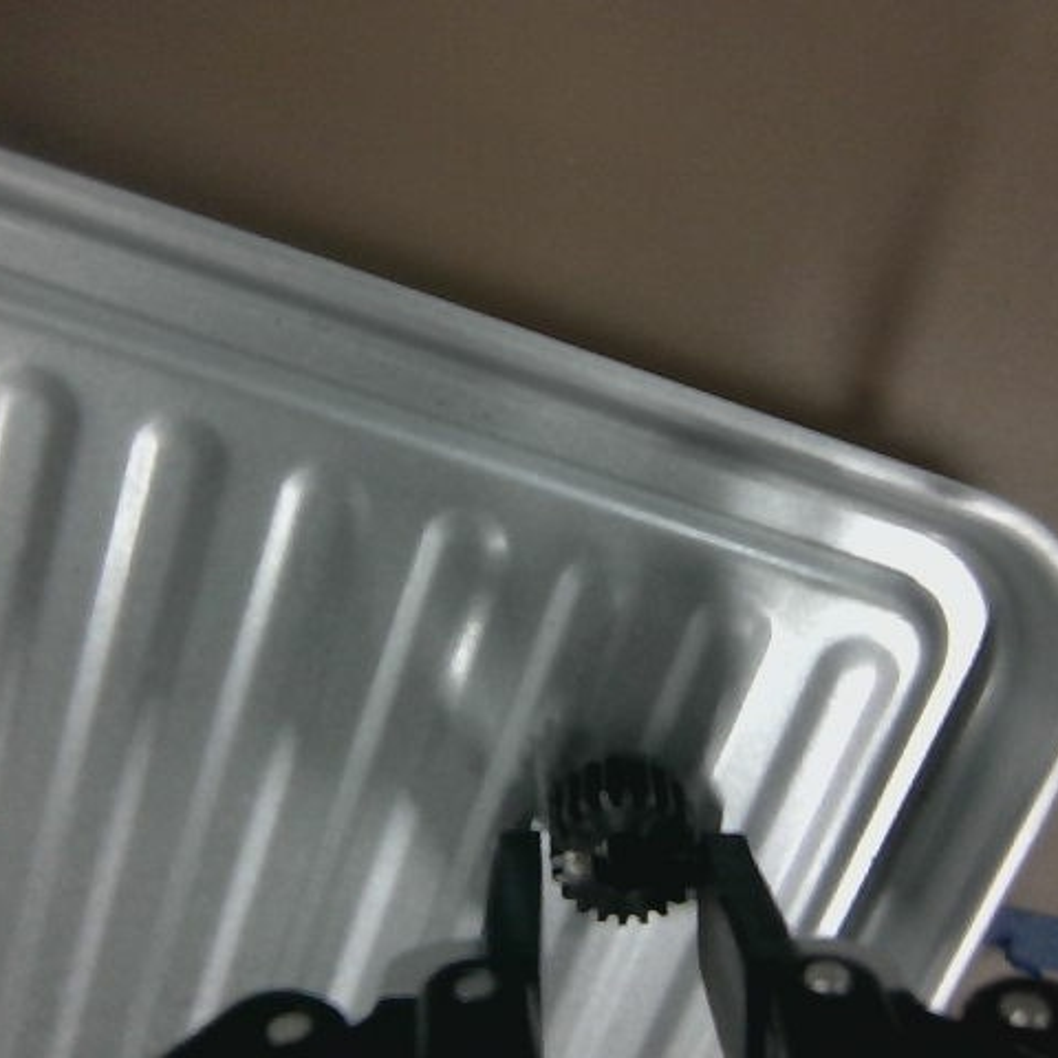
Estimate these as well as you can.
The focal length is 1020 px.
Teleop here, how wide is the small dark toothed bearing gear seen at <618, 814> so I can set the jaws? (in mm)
roughly 20 mm

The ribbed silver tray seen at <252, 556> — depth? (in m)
roughly 0.142 m

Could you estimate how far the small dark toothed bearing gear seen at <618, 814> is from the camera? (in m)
roughly 0.143 m

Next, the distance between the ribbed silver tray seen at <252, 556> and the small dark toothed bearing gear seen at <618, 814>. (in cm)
roughly 6.3 cm

